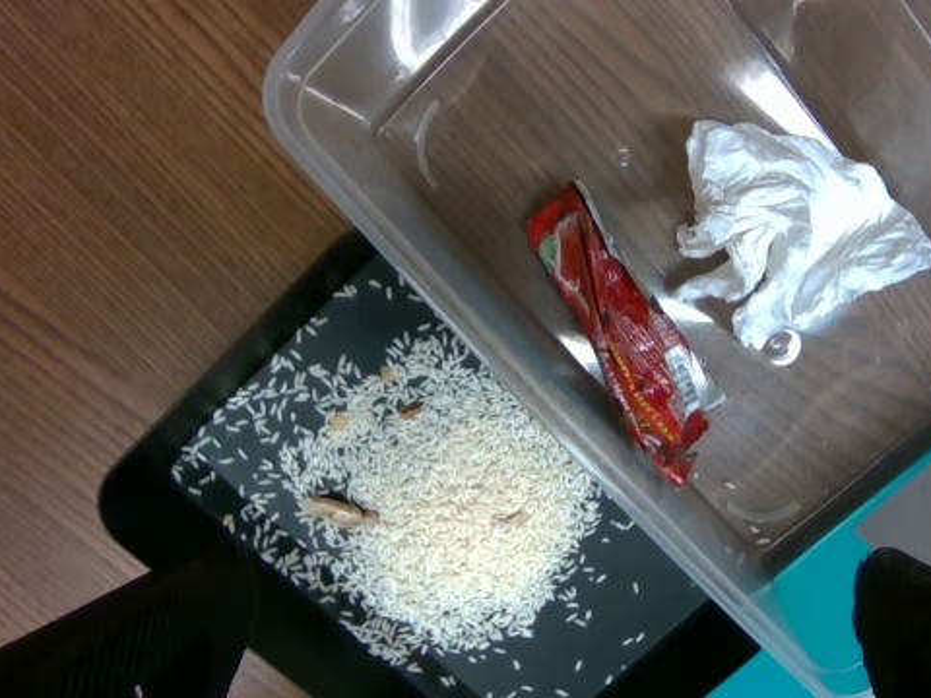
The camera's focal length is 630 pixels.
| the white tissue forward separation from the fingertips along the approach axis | 17.3 cm |
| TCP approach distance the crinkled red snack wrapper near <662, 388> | 18.3 cm |
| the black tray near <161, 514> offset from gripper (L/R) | left 18.9 cm |
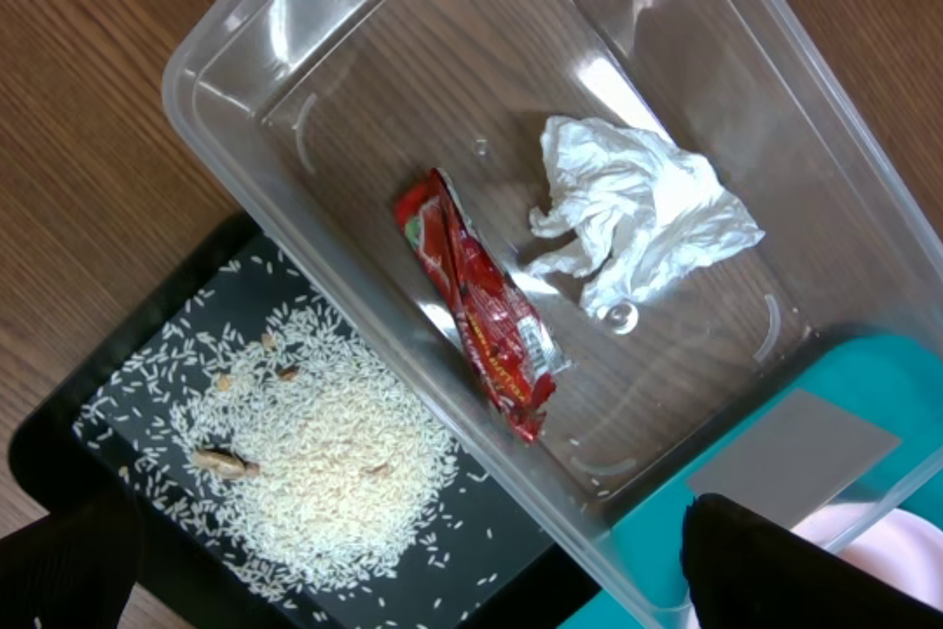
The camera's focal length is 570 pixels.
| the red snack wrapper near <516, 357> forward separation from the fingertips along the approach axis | 17.6 cm |
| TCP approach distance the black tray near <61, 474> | 15.7 cm |
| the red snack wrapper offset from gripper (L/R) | right 5.0 cm |
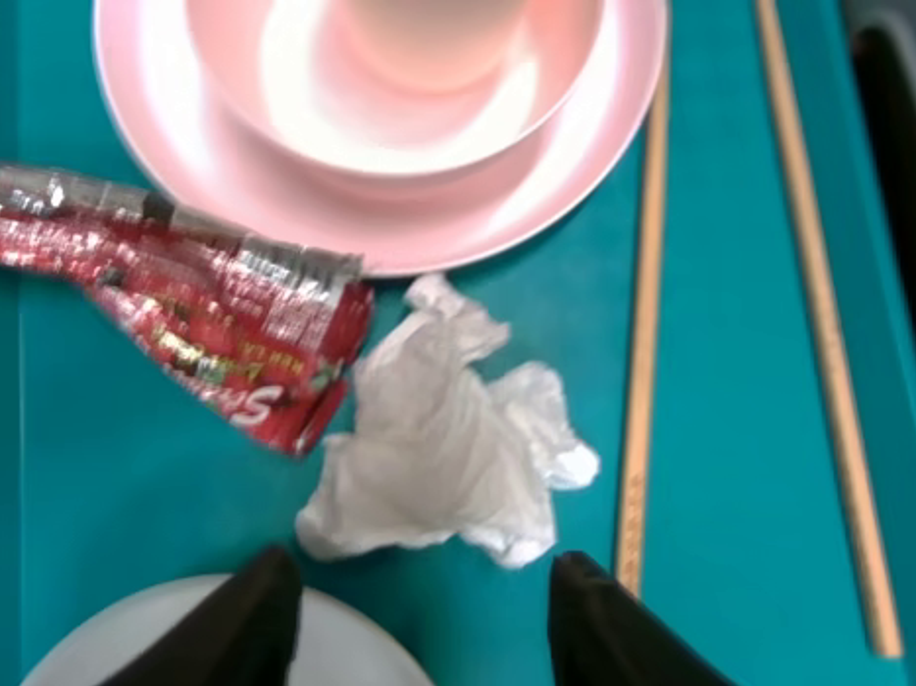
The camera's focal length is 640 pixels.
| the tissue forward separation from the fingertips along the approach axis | 5.6 cm |
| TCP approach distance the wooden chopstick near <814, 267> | 13.4 cm |
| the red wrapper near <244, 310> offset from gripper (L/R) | left 5.4 cm |
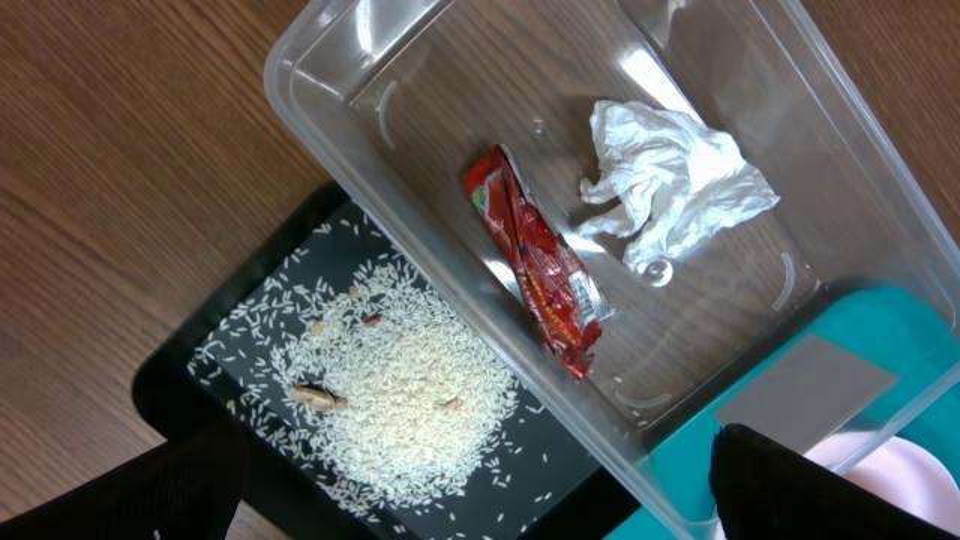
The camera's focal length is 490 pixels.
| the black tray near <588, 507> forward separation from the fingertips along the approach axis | 15.6 cm |
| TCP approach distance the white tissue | 17.0 cm |
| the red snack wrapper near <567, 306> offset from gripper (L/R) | right 5.0 cm |
